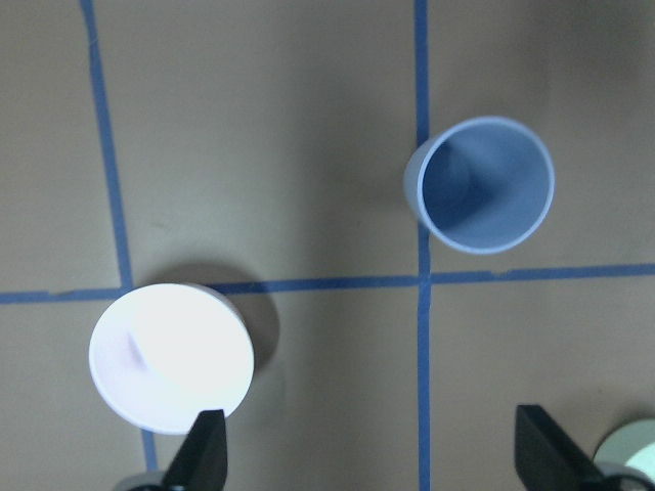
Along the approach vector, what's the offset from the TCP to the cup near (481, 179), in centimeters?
20.3 centimeters.
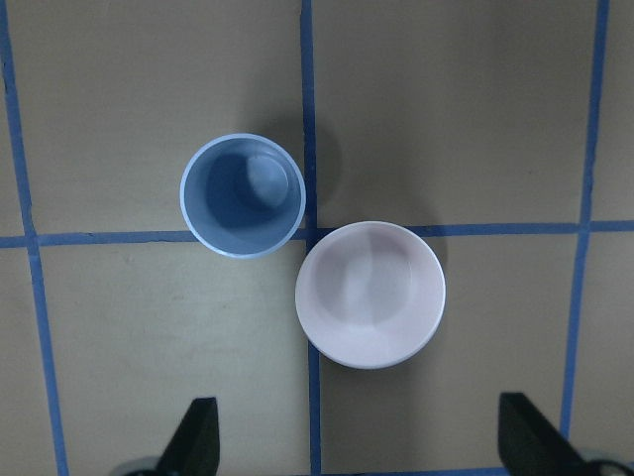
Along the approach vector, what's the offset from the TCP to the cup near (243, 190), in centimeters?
23.5 centimeters.
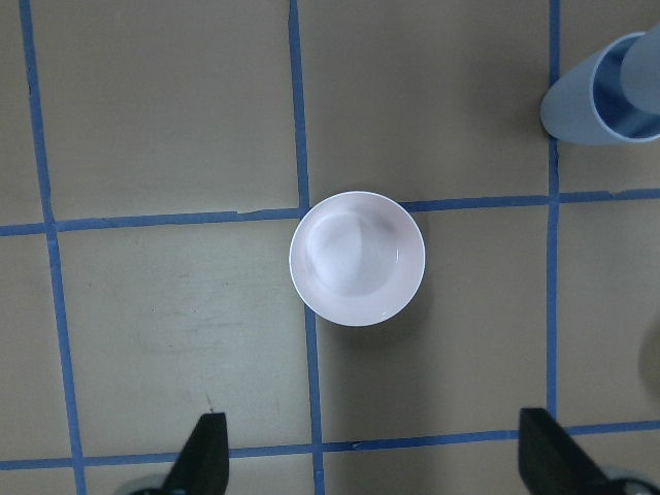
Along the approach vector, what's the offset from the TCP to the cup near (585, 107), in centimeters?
21.5 centimeters.
